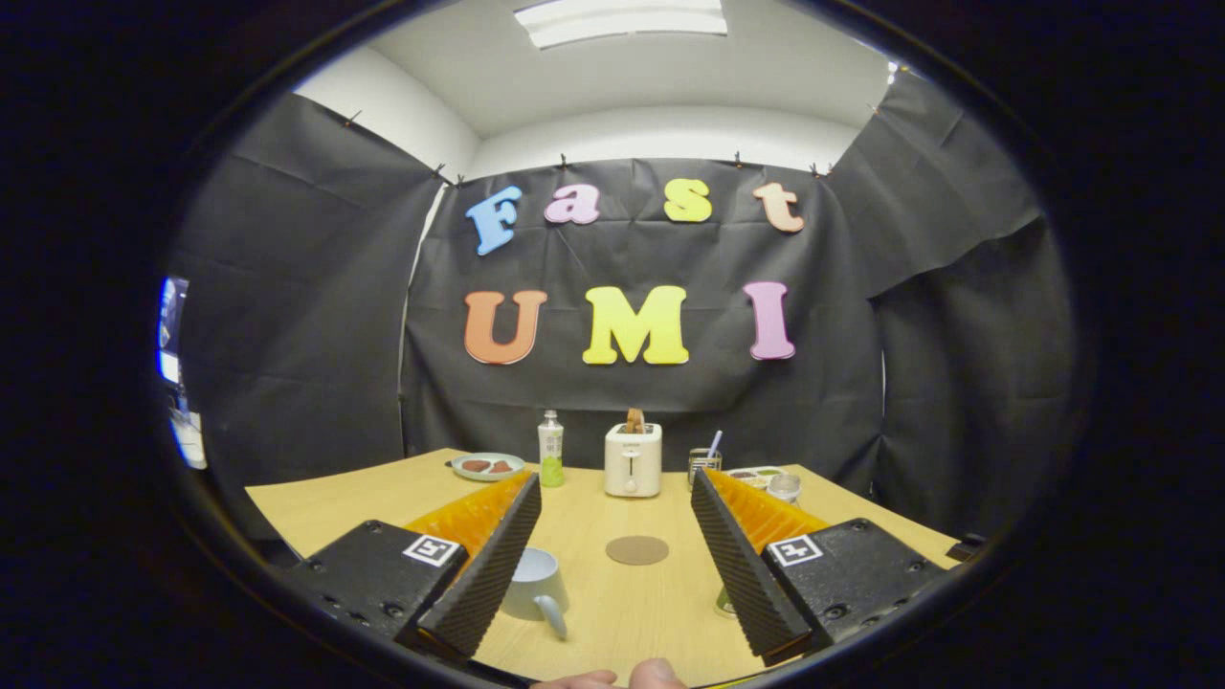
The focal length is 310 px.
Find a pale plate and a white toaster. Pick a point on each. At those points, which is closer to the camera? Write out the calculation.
Pale plate: pixel (487, 466), depth ≈ 71.0 cm
White toaster: pixel (633, 459), depth ≈ 62.1 cm
Compare the depths: 62.1 < 71.0
Closer to the camera: white toaster
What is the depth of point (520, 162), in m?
1.52
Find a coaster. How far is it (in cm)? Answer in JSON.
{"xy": [637, 549], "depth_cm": 37.9}
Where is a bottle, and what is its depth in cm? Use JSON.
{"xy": [550, 450], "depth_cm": 68.2}
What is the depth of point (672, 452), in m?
0.91
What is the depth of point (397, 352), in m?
0.98
